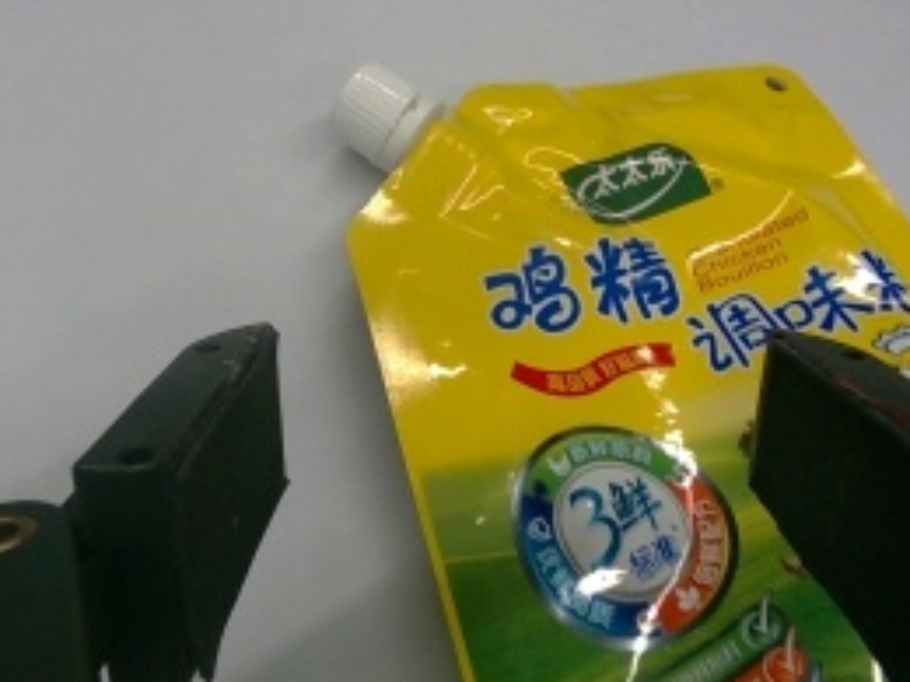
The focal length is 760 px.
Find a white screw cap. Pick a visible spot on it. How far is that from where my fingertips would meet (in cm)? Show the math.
Where the fingertips would meet: at (509, 386), depth ~ 11.4 cm
White screw cap: at (386, 117), depth ~ 18.3 cm
Forward = object depth - fingertip depth = 18.3 - 11.4 = 6.9 cm
Right of the fingertips ~ -2.4 cm
Down from the fingertips ~ -6.0 cm
Total distance = sqrt(forward**2 + right**2 + down**2) = sqrt(6.9**2 + (-2.4)**2 + (-6.0)**2) = 9.5 cm
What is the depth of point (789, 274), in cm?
17.5
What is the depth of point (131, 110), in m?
0.19
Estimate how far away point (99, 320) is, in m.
0.16
